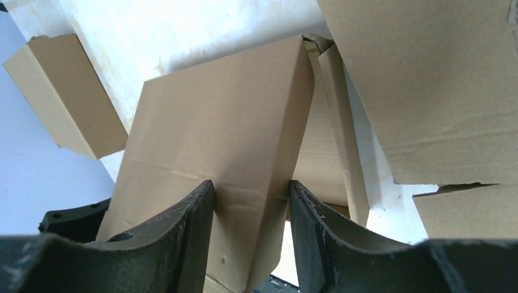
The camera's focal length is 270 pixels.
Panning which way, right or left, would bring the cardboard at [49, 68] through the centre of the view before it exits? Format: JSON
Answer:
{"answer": "left"}
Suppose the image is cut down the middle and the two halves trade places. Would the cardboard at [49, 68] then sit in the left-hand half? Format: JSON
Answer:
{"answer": "no"}
